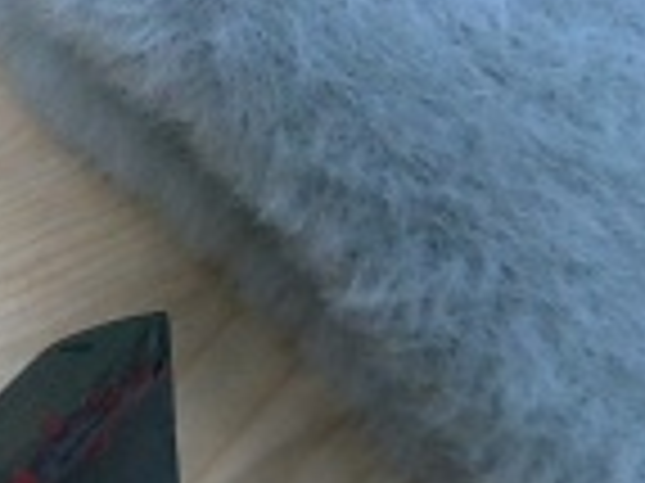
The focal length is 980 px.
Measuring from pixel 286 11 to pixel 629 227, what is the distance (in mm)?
39

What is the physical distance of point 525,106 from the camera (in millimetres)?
94

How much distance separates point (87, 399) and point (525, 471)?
1.59 inches

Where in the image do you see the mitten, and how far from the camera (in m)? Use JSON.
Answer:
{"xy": [543, 101], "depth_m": 0.093}

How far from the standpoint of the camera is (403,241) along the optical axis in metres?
0.094

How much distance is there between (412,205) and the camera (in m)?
0.095

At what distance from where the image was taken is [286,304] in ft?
0.408

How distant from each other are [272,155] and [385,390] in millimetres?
32

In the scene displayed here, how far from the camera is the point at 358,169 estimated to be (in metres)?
0.094

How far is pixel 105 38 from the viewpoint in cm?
10.3

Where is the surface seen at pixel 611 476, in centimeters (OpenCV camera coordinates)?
(2.9, 2.3, 9.3)

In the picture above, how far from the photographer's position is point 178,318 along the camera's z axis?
0.131 metres

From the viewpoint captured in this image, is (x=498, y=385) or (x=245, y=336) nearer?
(x=498, y=385)

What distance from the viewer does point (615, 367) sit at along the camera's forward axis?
102 mm

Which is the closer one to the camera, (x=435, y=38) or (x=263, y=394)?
(x=435, y=38)

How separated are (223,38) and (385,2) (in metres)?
0.016

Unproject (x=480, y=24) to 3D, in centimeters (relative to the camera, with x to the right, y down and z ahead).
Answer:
(1.6, -2.1, 9.7)

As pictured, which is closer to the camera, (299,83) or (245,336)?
(299,83)
